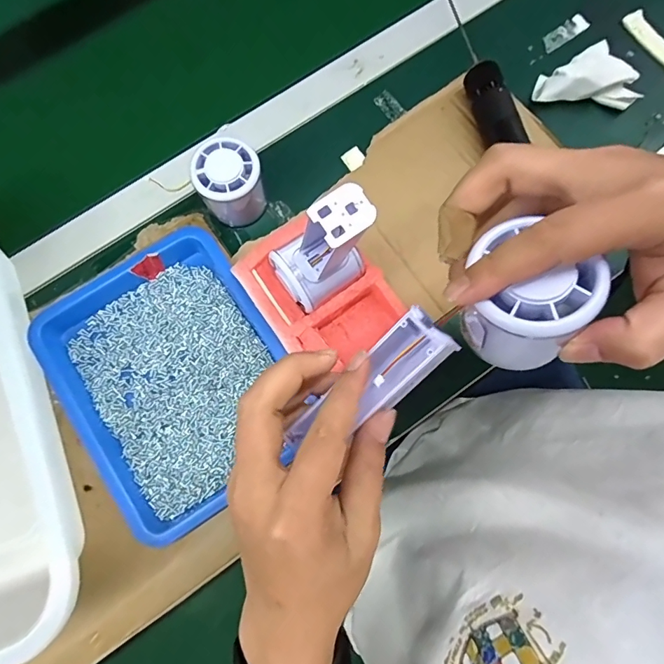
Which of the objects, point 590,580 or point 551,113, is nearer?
point 590,580

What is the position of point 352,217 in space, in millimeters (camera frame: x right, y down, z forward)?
(11, -62, 241)

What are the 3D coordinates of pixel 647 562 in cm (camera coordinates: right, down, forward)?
(15.0, 11.0, 20.8)

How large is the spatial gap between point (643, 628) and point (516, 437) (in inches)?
8.08

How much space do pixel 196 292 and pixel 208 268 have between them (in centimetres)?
2.5

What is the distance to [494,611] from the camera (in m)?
0.241

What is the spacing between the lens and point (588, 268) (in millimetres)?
186

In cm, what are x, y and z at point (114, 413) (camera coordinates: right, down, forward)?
(-18.5, 6.9, 37.4)

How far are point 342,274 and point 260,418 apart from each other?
0.167m

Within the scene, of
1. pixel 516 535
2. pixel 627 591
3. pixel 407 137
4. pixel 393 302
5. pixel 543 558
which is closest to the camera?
pixel 627 591

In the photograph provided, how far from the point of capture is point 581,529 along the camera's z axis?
24.7 cm

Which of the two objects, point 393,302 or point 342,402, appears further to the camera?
point 393,302

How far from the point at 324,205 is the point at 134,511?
0.915 feet

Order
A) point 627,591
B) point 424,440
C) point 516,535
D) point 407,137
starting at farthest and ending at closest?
point 424,440, point 407,137, point 516,535, point 627,591

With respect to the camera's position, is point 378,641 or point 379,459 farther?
point 378,641

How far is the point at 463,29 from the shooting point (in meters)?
0.434

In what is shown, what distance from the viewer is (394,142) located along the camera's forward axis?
428mm

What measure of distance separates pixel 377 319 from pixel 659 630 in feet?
0.850

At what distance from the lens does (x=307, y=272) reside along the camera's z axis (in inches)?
12.99

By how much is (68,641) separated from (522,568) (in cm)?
34.9

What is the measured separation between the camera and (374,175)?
16.59 inches

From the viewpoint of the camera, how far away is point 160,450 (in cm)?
36.7

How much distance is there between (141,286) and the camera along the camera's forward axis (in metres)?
0.398
